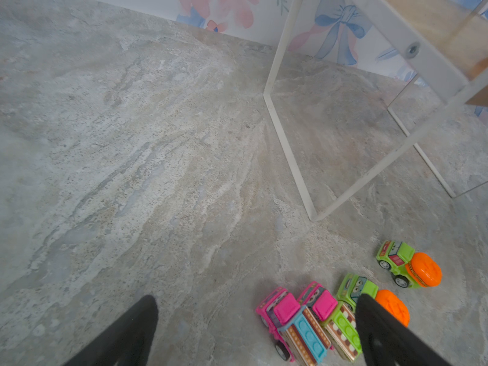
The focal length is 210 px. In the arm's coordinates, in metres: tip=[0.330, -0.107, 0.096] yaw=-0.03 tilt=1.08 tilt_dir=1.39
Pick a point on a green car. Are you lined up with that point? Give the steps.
Green car: pixel (356, 285)
Going straight down, the gripper lands at: (225, 319)
Offset right in the image ≈ 0.116 m
Offset up in the image ≈ 0.025 m
Image right, in the arm's axes = (cos(yaw), sin(yaw)) = (cos(-0.03), sin(-0.03)) = (1.000, -0.030)
Image up, in the arm's axes = (-sin(yaw), cos(yaw)) = (0.030, 1.000)
Move = offset right × image right + offset up × image up = 0.116 × (1.000, -0.030) + 0.025 × (0.030, 1.000) = (0.117, 0.022) m
Target = tip + move = (0.330, -0.107) + (0.117, 0.022) = (0.447, -0.085) m
Distance to move = √(0.117² + 0.022²) = 0.119 m
Lined up (within 0.02 m)? 0.119 ≥ 0.02, so no
